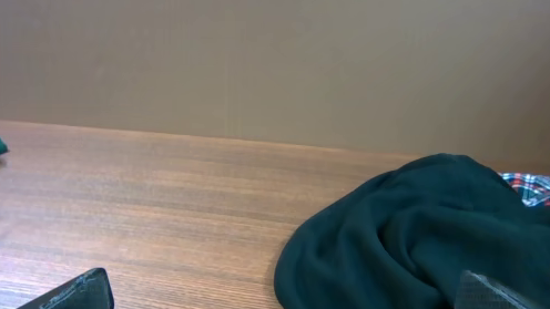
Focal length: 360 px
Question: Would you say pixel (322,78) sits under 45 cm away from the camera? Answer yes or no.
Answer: No

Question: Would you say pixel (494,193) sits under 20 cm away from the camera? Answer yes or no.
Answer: No

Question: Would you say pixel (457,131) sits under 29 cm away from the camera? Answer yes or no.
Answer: No

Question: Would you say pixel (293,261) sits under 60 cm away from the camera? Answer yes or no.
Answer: Yes

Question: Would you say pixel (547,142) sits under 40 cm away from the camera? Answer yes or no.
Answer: No

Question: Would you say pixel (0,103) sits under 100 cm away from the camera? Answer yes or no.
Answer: Yes

